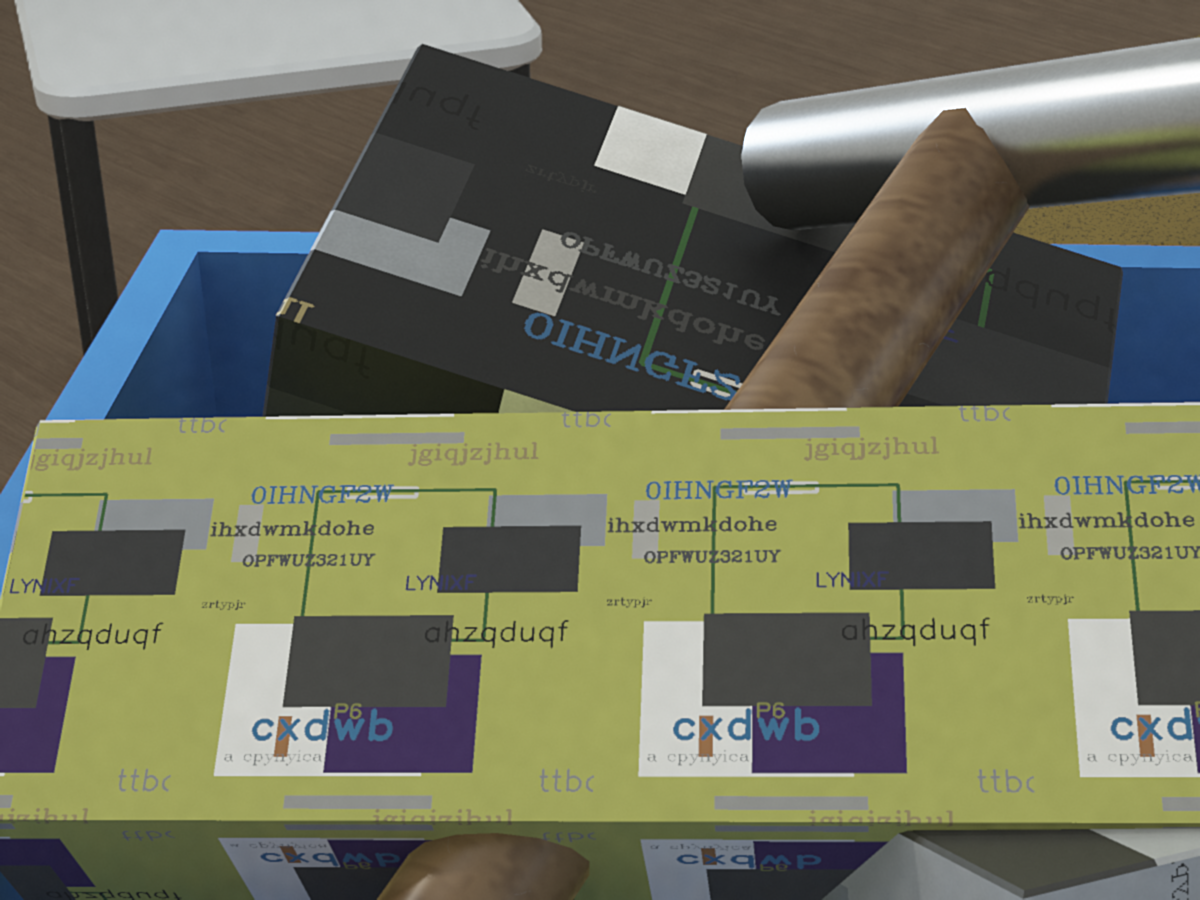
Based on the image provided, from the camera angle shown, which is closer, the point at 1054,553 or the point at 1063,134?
the point at 1054,553

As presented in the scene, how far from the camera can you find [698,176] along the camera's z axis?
0.480 metres

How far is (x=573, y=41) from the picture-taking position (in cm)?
330.5

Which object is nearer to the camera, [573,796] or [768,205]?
[573,796]

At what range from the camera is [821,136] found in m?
0.447

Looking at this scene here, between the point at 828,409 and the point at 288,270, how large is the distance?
0.745 ft

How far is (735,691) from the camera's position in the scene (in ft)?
1.131

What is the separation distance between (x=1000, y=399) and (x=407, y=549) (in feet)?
0.473

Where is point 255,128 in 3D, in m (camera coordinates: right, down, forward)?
(-0.463, -0.432, 3.028)

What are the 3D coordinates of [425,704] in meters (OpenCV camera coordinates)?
(-0.027, 0.039, 0.349)

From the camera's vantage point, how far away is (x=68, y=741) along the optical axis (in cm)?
35.1

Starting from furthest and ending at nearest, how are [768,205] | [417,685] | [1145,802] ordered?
[768,205], [417,685], [1145,802]

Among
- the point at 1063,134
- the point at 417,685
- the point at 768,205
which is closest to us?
the point at 417,685

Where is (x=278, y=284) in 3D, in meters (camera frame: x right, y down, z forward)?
(-0.081, -0.041, 0.565)

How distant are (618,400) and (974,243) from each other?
7.3 cm

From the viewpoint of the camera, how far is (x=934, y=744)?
33.7 cm

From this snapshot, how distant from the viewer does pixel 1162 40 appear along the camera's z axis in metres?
3.261

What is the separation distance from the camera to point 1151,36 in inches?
128.98

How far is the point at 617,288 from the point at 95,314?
1586 mm

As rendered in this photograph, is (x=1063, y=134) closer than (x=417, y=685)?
No

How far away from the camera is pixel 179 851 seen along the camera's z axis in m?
0.353

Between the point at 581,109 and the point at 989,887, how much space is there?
0.227 meters

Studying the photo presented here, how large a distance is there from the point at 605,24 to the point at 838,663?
10.153 ft
